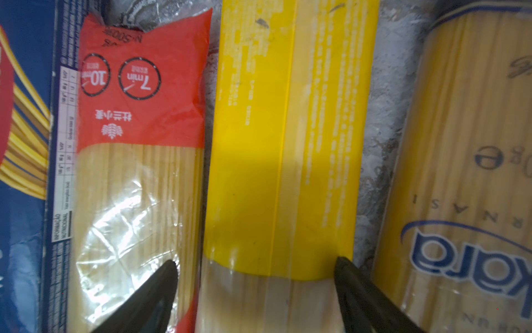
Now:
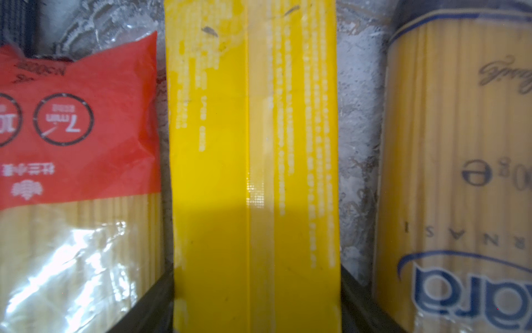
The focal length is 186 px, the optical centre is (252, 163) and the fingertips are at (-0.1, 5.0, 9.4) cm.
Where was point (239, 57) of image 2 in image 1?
[286, 46]
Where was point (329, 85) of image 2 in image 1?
[360, 80]
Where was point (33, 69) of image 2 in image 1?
[116, 36]
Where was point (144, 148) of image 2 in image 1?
[196, 109]
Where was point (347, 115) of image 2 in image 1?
[375, 99]
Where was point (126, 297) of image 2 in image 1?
[175, 224]
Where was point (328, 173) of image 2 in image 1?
[347, 155]
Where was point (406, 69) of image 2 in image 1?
[438, 58]
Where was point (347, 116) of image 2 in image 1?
[375, 99]
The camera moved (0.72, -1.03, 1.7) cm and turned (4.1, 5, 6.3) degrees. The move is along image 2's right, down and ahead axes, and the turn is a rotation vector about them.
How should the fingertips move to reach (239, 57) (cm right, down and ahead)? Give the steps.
Match in image 1: (286, 46)
Lens distortion: small
With the camera's turn undone = (286, 46) rotated by (-4.1, -5, -6.3) degrees = (257, 63)
Disparity in x = 257 - 239 = 18 px
Pixels from centre = 257 - 252 = 5 px
Depth = (focal length * move right - pixels from centre * move ahead) / disparity = (186 * 0.72 - 5 * 1.7) / 18 = (133.92 - 8.5) / 18 = 125.42 / 18 = 7.0 cm
Right of the camera ≈ -0.5 cm
Down from the camera ≈ -3.7 cm
Offset = (right, down, depth) - fingertips = (-0.5, -3.7, 7.0) - (-0.1, 5.0, 9.4) = (-0.4, -8.7, -2.4) cm
Between the fingers? no
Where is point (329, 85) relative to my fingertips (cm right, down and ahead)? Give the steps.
Match in image 1: (360, 80)
Lens distortion: small
With the camera's turn undone = (360, 80) rotated by (-4.1, -5, -6.3) degrees = (328, 89)
Disparity in y = 89 - 85 = 4 px, too small to triangulate
Depth by eye ≈ 7.9 cm
Right of the camera ≈ 3.2 cm
Down from the camera ≈ -3.1 cm
Offset = (right, down, depth) - fingertips = (3.2, -3.1, 7.9) - (-0.1, 5.0, 9.4) = (3.3, -8.1, -1.5) cm
Between the fingers? no
